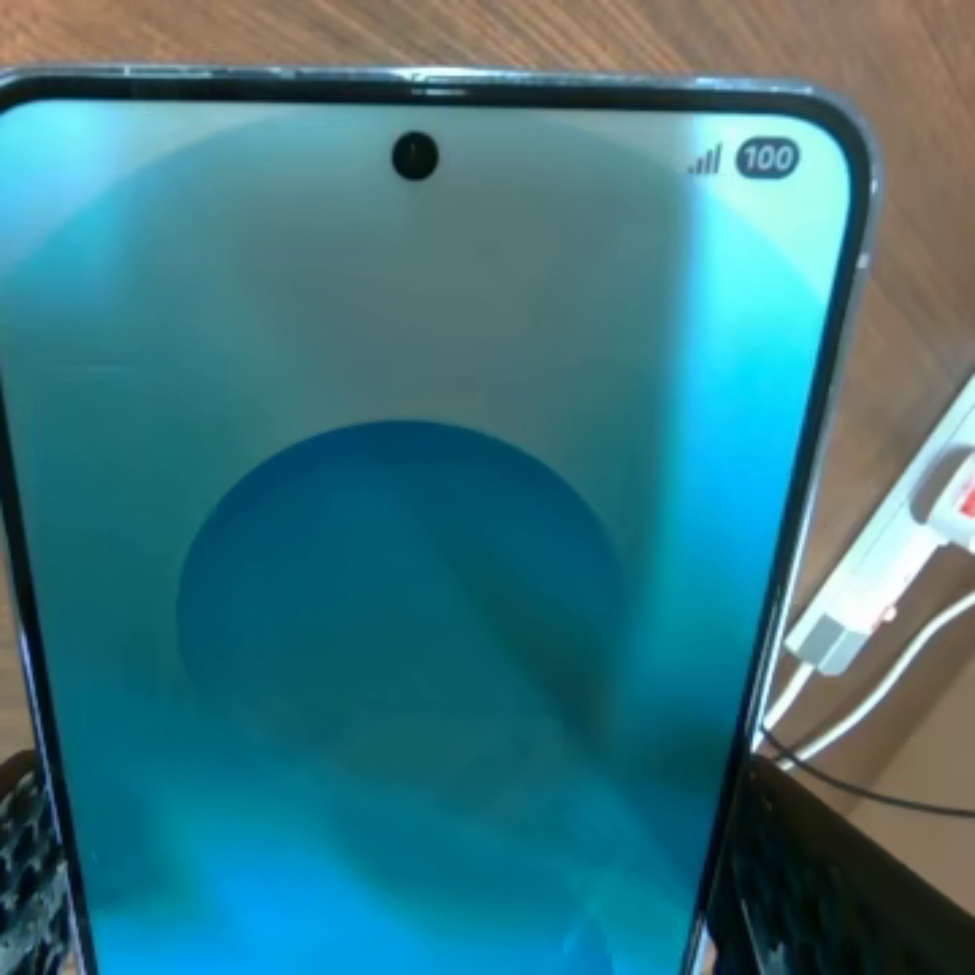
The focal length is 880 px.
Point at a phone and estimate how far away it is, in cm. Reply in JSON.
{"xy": [410, 315], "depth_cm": 7.1}
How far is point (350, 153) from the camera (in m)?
0.067
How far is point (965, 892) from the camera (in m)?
0.762
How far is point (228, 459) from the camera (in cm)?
7.5
